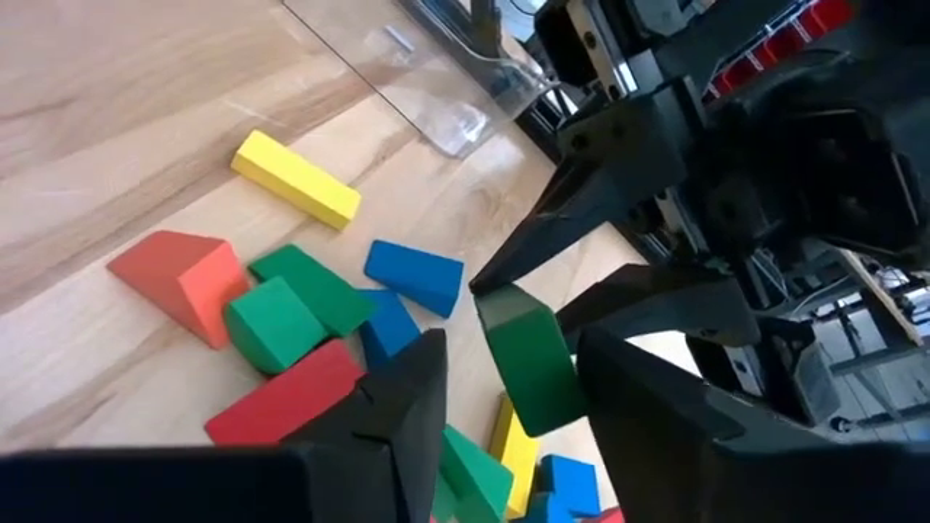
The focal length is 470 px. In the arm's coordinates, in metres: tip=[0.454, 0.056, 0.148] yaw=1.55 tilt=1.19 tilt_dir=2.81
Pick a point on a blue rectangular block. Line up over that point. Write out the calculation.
Blue rectangular block: at (417, 273)
Going straight down, the gripper lands at: (272, 496)
Error right in the image ≈ 0.048 m
Error up in the image ≈ 0.136 m
Image right, in the arm's axes = (cos(yaw), sin(yaw)) = (cos(1.55), sin(1.55)) = (0.021, 1.000)
Image up, in the arm's axes = (-sin(yaw), cos(yaw)) = (-1.000, 0.021)
Move = error right · image right + error up · image up = 0.048 · (0.021, 1.000) + 0.136 · (-1.000, 0.021) = (-0.135, 0.051) m
Goal = tip + move = (0.454, 0.056) + (-0.135, 0.051) = (0.319, 0.107) m
Distance to move = √((-0.135)² + 0.051²) = 0.144 m
Lined up already (within 0.02 m)? 0.144 ≥ 0.02, so no
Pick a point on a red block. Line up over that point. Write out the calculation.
Red block: at (314, 384)
Going straight down, the gripper lands at: (272, 496)
Error right in the image ≈ -0.001 m
Error up in the image ≈ 0.043 m
Image right, in the arm's axes = (cos(yaw), sin(yaw)) = (cos(1.55), sin(1.55)) = (0.021, 1.000)
Image up, in the arm's axes = (-sin(yaw), cos(yaw)) = (-1.000, 0.021)
Move = error right · image right + error up · image up = -0.001 · (0.021, 1.000) + 0.043 · (-1.000, 0.021) = (-0.043, 0.000) m
Goal = tip + move = (0.454, 0.056) + (-0.043, 0.000) = (0.411, 0.056) m
Distance to move = √((-0.043)² + 0.000²) = 0.043 m
Lined up already (within 0.02 m)? 0.043 ≥ 0.02, so no
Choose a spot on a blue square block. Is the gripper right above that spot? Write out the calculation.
Blue square block: at (388, 331)
Going straight down, the gripper lands at: (272, 496)
Error right in the image ≈ 0.033 m
Error up in the image ≈ 0.086 m
Image right, in the arm's axes = (cos(yaw), sin(yaw)) = (cos(1.55), sin(1.55)) = (0.021, 1.000)
Image up, in the arm's axes = (-sin(yaw), cos(yaw)) = (-1.000, 0.021)
Move = error right · image right + error up · image up = 0.033 · (0.021, 1.000) + 0.086 · (-1.000, 0.021) = (-0.085, 0.035) m
Goal = tip + move = (0.454, 0.056) + (-0.085, 0.035) = (0.369, 0.091) m
Distance to move = √((-0.085)² + 0.035²) = 0.092 m
Lined up (within 0.02 m)? 0.092 ≥ 0.02, so no
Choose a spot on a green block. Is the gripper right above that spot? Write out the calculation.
Green block: at (337, 304)
Going straight down, the gripper lands at: (272, 496)
Error right in the image ≈ 0.000 m
Error up in the image ≈ 0.087 m
Image right, in the arm's axes = (cos(yaw), sin(yaw)) = (cos(1.55), sin(1.55)) = (0.021, 1.000)
Image up, in the arm's axes = (-sin(yaw), cos(yaw)) = (-1.000, 0.021)
Move = error right · image right + error up · image up = 0.000 · (0.021, 1.000) + 0.087 · (-1.000, 0.021) = (-0.087, 0.002) m
Goal = tip + move = (0.454, 0.056) + (-0.087, 0.002) = (0.367, 0.058) m
Distance to move = √((-0.087)² + 0.002²) = 0.087 m
Lined up (within 0.02 m)? 0.087 ≥ 0.02, so no
